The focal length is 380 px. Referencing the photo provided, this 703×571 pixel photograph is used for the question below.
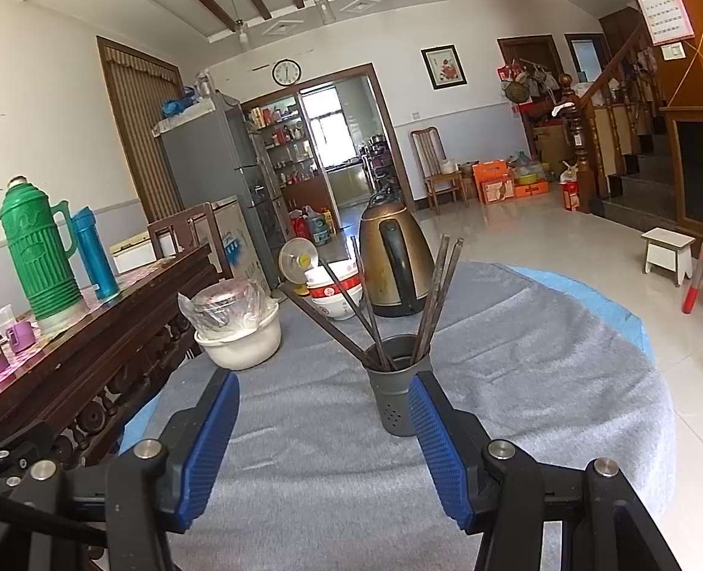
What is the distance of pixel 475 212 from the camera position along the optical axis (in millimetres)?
3858

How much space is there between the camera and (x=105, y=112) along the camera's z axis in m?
2.066

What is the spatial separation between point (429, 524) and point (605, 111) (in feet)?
11.222

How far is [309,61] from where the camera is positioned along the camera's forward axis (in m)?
4.160

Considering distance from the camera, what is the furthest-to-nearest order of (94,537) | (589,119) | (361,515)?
(589,119), (361,515), (94,537)

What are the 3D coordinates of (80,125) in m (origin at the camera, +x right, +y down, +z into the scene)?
(-1.720, -1.031, 1.780)

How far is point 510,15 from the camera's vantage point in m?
3.830

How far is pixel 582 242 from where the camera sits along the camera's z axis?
89.96 inches

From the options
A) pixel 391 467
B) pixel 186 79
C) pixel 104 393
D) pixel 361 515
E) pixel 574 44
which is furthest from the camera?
pixel 574 44

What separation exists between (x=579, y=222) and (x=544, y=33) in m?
3.375

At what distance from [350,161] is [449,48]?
6.907 ft

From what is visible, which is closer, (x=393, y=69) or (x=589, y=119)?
(x=589, y=119)

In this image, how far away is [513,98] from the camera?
13.957 ft

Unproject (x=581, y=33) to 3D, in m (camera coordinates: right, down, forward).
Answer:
(3.543, -3.682, 3.842)

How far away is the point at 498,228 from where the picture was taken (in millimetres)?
3148

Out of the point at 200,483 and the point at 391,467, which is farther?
the point at 391,467

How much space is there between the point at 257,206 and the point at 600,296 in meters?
2.906

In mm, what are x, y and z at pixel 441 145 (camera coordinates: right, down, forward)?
(1196, -1790, 4526)

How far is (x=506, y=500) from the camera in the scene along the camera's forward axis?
0.067 m

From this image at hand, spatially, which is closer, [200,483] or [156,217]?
[200,483]

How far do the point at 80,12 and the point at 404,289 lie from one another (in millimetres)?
2993

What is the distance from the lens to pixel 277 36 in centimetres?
386.2

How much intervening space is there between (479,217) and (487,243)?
870 millimetres
